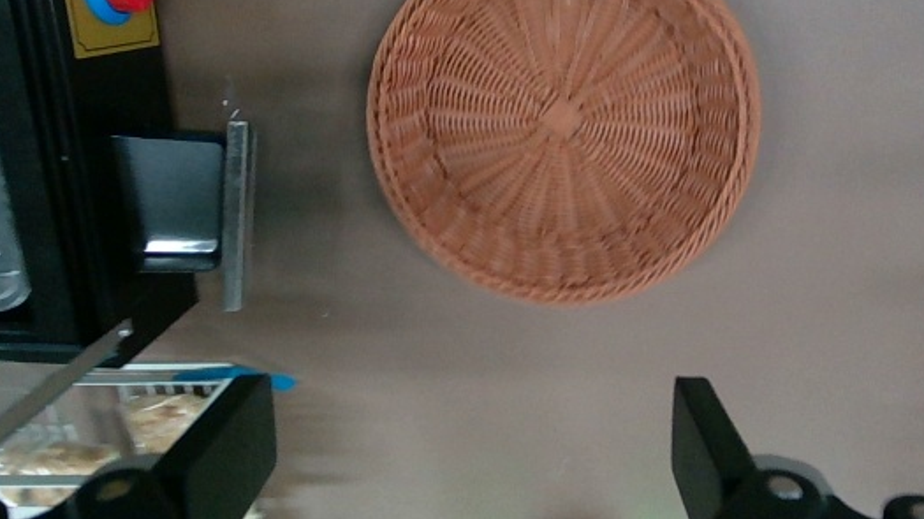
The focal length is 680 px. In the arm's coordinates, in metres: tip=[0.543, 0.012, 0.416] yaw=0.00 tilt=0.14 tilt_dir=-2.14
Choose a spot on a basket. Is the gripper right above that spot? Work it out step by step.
Basket: pixel (564, 111)
Going straight down, the gripper lands at: (548, 94)
Error right in the image ≈ 0.013 m
Error up in the image ≈ -0.014 m
Image right, in the arm's axes = (cos(yaw), sin(yaw)) = (cos(0.00), sin(0.00)) = (1.000, 0.000)
Image up, in the arm's axes = (-sin(yaw), cos(yaw)) = (0.000, 1.000)
Move = error right × image right + error up × image up = 0.013 × (1.000, 0.000) + (-0.014) × (0.000, 1.000) = (0.013, -0.014) m
New position = tip + move = (0.543, 0.012) + (0.013, -0.014) = (0.556, -0.002) m
Distance to move = √(0.013² + (-0.014)²) = 0.019 m
Lined up (within 0.02 m)? 0.019 < 0.02, so yes
